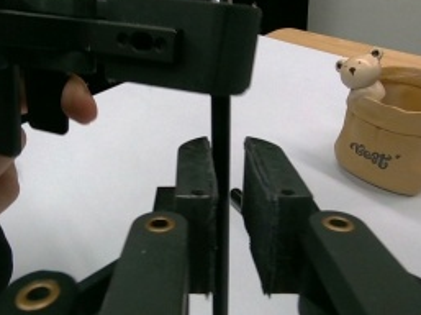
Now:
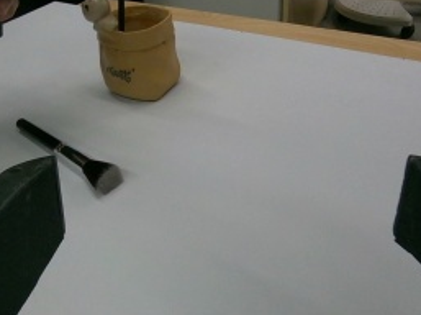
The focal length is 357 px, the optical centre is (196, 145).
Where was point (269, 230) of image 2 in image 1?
out of view
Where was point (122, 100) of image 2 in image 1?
[358, 184]
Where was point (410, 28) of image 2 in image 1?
out of view
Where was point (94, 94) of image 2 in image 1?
[317, 166]
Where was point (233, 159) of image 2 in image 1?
out of view
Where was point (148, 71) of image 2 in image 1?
[417, 160]
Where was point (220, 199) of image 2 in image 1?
out of view
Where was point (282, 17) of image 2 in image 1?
out of view
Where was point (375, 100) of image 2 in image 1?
out of view
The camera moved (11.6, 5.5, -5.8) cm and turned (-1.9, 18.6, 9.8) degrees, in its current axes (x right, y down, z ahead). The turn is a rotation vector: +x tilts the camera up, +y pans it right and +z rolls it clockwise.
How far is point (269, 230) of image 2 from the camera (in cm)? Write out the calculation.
Match in image 1: out of view, so can't triangulate
Estimated depth ≈ 23.6 cm
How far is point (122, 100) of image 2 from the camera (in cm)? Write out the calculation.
Match in image 1: (358, 184)
Lens distortion: small
With the camera's turn undone = (358, 184) rotated by (1.9, -18.6, -9.8) degrees = (235, 153)
Disparity in x = 235 − 122 = 113 px
Pixels from centre = 235 − 196 = 39 px
Depth = (focal length × move right − pixels from centre × move ahead) / disparity = (357 × 11.6 − 39 × (-5.8)) / 113 = (4141.2 − (-226.2)) / 113 = 4367.4 / 113 = 38.6 cm
